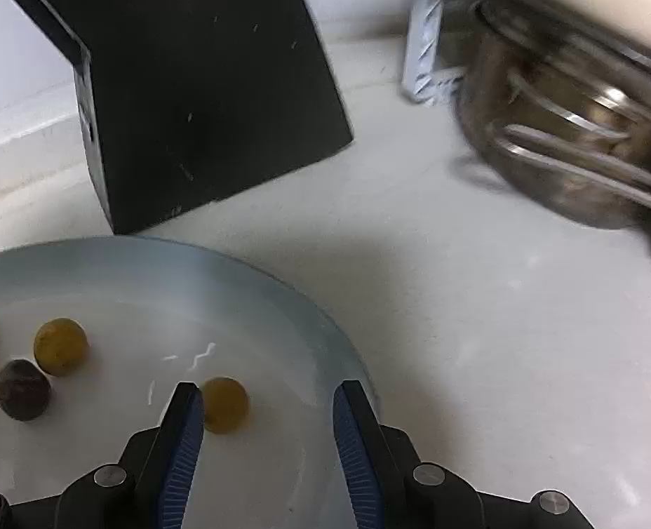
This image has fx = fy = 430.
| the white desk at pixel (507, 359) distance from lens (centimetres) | 20 |
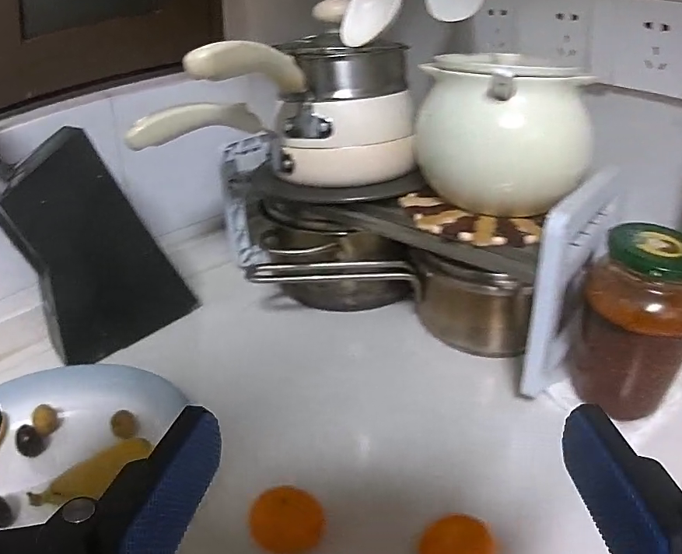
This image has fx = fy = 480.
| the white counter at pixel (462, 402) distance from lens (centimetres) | 38 |
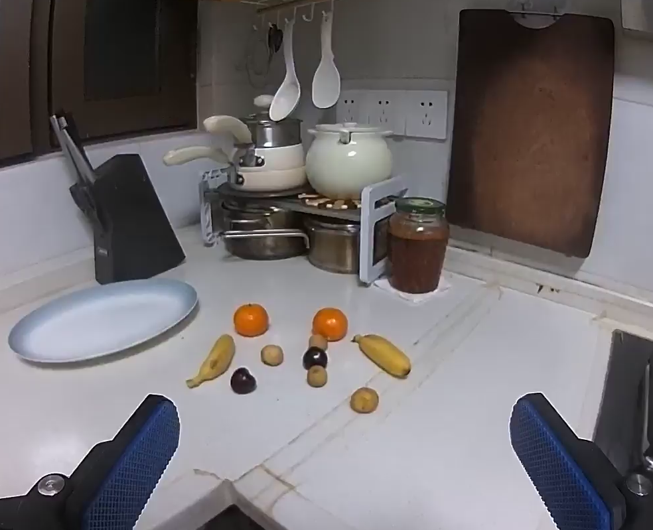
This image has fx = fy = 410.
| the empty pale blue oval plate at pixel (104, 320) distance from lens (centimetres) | 56 |
